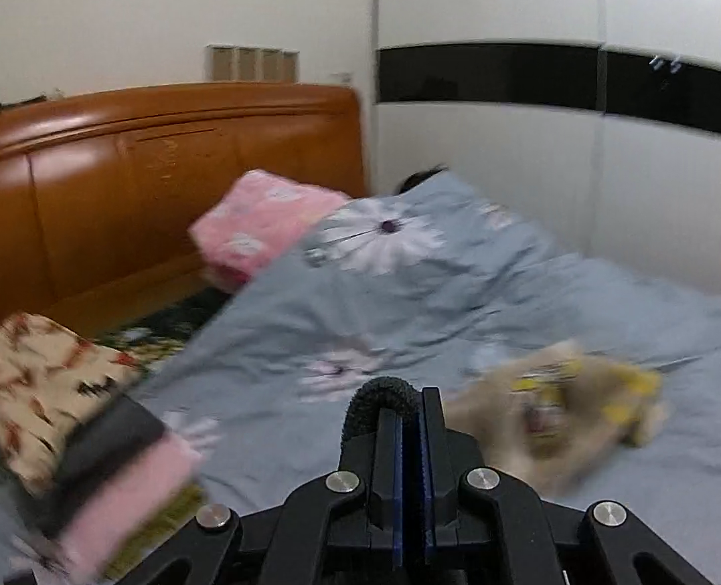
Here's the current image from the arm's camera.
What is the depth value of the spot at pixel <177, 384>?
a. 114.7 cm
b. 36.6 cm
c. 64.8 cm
c. 64.8 cm
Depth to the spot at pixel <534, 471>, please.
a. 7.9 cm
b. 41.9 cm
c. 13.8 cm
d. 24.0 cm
b. 41.9 cm
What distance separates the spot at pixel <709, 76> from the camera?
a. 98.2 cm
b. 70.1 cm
a. 98.2 cm
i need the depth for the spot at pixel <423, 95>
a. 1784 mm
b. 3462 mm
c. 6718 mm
a. 1784 mm
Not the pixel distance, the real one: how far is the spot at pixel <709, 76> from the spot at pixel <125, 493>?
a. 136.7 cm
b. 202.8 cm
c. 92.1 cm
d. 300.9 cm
b. 202.8 cm
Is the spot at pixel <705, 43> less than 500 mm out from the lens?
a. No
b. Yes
a. No
